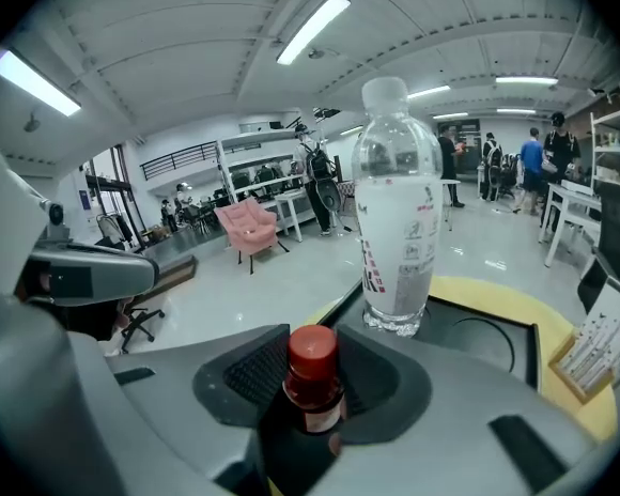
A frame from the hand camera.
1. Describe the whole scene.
A gripper is at work in a large, bright indoor room with a shiny pale floor and long ceiling lights. A clear bottle stands on a dark tray on a yellow surface, and a smaller bottle with a red cap is between the gripper's jaws. Several people, shelves, tables and a pink chair are visible in the background.
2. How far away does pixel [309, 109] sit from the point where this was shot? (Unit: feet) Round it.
Approx. 10 ft
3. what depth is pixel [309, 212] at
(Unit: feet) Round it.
Approx. 11 ft
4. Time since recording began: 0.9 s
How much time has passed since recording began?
0.9 seconds have passed since recording began.
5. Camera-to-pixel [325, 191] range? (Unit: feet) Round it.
Approx. 7 ft
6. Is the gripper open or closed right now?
The gripper is closed around an object.
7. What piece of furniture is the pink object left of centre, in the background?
Chair
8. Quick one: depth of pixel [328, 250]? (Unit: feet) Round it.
Approx. 7 ft
